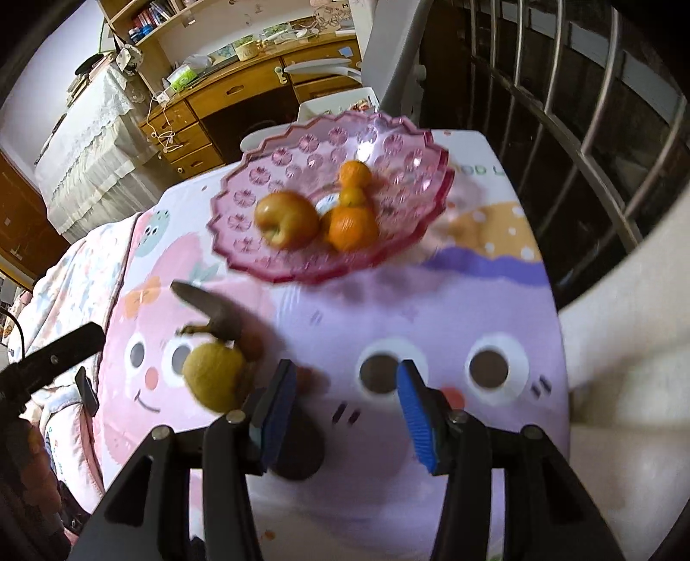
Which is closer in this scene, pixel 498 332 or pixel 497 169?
pixel 498 332

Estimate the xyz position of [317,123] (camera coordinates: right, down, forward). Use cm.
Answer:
(-4.2, -25.1, 32.0)

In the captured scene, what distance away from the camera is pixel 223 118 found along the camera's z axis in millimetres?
1111

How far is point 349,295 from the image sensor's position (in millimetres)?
272

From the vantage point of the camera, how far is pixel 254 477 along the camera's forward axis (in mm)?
212

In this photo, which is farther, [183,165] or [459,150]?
[183,165]

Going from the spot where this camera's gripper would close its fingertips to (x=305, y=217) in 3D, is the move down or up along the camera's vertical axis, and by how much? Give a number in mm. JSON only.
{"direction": "up", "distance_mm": 113}

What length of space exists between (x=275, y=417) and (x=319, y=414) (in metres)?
0.16

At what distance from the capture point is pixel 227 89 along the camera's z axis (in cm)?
81.0

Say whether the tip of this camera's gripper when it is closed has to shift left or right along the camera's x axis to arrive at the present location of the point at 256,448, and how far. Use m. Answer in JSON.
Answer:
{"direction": "left", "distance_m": 0.028}

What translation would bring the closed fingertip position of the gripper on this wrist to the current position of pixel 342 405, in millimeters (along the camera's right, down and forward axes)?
(-5, 63, 100)

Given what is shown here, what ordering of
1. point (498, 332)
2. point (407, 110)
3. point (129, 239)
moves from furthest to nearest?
1. point (129, 239)
2. point (407, 110)
3. point (498, 332)

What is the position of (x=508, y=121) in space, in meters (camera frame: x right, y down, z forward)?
(0.358, -0.387, 0.403)

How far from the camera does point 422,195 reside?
0.821 feet

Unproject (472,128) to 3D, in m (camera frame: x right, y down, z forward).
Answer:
(0.385, -0.512, 0.614)

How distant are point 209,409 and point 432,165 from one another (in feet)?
1.08

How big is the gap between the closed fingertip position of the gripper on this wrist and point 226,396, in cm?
13.2

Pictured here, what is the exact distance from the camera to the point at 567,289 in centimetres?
33.3

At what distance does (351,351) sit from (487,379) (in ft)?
0.43

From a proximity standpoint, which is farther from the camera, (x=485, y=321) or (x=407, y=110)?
(x=407, y=110)

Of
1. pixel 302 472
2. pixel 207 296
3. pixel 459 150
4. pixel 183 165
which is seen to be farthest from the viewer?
pixel 183 165

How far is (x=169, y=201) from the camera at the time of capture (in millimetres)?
446

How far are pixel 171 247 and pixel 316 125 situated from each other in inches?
12.21

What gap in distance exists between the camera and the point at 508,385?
0.663ft

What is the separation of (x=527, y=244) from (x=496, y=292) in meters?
0.08

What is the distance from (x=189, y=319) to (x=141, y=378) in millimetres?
129

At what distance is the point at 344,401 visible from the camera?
9.07 inches
